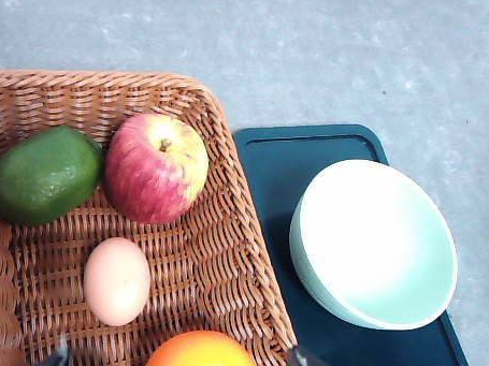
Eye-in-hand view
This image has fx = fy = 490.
Moving the green fruit seen at x=46, y=175 over to the red apple seen at x=156, y=160 requires a horizontal shift in the frame to the right.
Toward the egg seen at x=116, y=272, the red apple seen at x=156, y=160 must move in the image in this vertical direction: down.
Toward the egg seen at x=116, y=272, the green fruit seen at x=46, y=175 must move in the image in this vertical direction: down.
